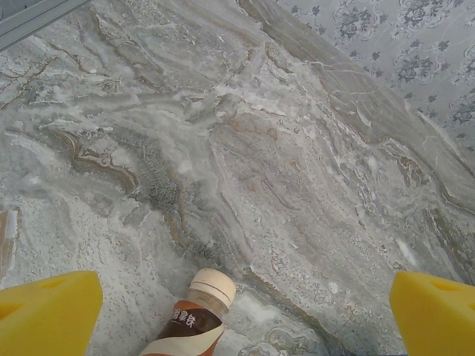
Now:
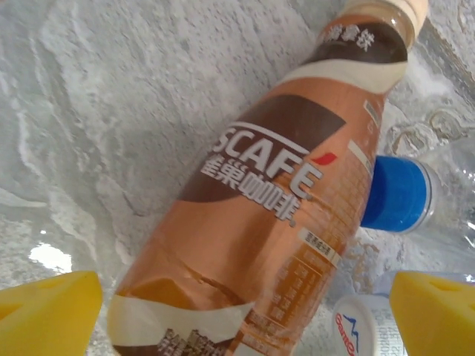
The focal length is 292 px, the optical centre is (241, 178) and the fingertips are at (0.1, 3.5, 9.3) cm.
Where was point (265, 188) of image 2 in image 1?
out of view
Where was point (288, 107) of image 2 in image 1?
out of view
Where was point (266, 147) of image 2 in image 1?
out of view
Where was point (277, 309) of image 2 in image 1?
out of view
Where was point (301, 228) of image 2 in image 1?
out of view
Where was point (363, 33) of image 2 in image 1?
[189, 316]
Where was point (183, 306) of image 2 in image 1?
out of view
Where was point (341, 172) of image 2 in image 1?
out of view
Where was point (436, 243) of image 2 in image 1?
out of view
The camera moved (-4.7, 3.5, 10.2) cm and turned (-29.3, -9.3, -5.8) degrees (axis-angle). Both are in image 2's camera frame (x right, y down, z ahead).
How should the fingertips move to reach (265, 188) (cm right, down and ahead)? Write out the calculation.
In image 1: out of view, so can't triangulate
Estimated depth ≈ 8.0 cm
Right of the camera = (x − centre x) × depth ÷ focal length = (265 − 241) × 8.0 ÷ 292 = 0.7 cm
Down from the camera = (y − centre y) × depth ÷ focal length = (188 − 178) × 8.0 ÷ 292 = 0.3 cm
From the fingertips = (right, down, depth) − fingertips = (0.7, 0.3, 8.0) − (0.1, 3.5, 9.3) = (0.6, -3.2, -1.3) cm
Would closing now pinch that exact spot? no
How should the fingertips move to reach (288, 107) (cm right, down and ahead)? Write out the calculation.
In image 1: out of view, so can't triangulate
Estimated depth ≈ 9.0 cm
Right of the camera = (x − centre x) × depth ÷ focal length = (288 − 241) × 9.0 ÷ 292 = 1.4 cm
Down from the camera = (y − centre y) × depth ÷ focal length = (107 − 178) × 9.0 ÷ 292 = -2.2 cm
From the fingertips = (right, down, depth) − fingertips = (1.4, -2.2, 9.0) − (0.1, 3.5, 9.3) = (1.3, -5.7, -0.3) cm
Would closing now pinch that exact spot? no
